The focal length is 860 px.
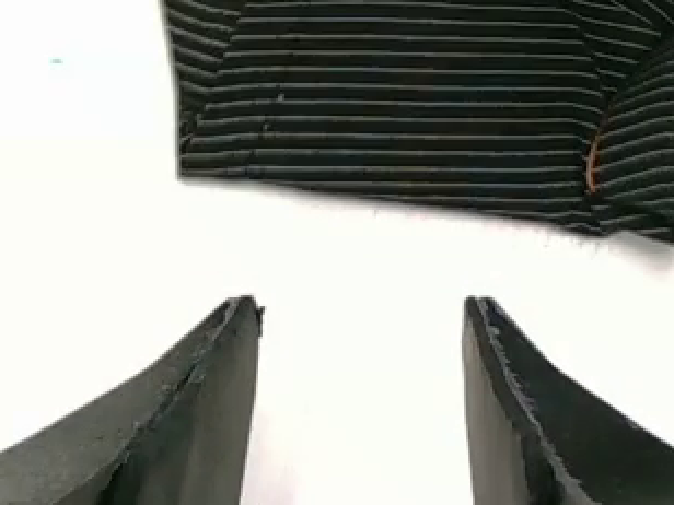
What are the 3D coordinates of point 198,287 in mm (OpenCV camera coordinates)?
(-42, 10, 271)

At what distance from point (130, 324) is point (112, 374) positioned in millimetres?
16

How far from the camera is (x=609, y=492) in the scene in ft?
0.235

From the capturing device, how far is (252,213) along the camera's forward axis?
271mm

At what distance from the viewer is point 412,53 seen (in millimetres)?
268

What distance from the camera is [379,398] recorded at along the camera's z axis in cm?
27.2

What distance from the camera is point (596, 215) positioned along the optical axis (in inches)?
10.41

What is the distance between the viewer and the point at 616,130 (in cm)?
25.5

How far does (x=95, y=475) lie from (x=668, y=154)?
0.205 metres

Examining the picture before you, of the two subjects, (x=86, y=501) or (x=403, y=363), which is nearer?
(x=86, y=501)

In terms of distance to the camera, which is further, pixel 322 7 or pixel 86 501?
pixel 322 7

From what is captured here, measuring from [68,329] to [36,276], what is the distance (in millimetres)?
19

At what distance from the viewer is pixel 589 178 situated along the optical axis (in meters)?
0.262

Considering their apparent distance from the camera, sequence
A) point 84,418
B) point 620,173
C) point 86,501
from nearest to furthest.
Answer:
point 86,501, point 84,418, point 620,173

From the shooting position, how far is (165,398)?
0.101 meters

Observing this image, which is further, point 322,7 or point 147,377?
point 322,7

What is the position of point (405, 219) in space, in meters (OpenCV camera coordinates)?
(0.022, -0.011, 0.271)

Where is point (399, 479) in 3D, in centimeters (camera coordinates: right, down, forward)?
(2.0, 7.0, 27.2)

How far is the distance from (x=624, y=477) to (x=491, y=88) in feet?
0.675

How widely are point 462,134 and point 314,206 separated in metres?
0.052

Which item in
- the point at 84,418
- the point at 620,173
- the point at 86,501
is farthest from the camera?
the point at 620,173

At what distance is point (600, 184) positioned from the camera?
0.258m
